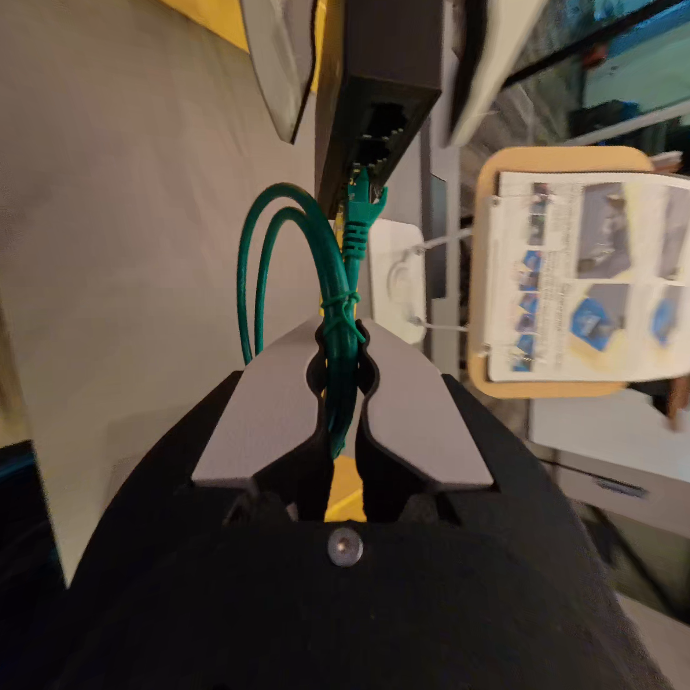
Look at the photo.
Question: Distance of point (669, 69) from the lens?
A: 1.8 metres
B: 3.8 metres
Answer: B: 3.8 metres

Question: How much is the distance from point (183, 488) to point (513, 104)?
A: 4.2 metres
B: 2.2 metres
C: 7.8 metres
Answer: A: 4.2 metres

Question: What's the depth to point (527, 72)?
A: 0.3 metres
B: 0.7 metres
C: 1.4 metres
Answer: C: 1.4 metres

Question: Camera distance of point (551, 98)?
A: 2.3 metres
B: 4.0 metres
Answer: B: 4.0 metres

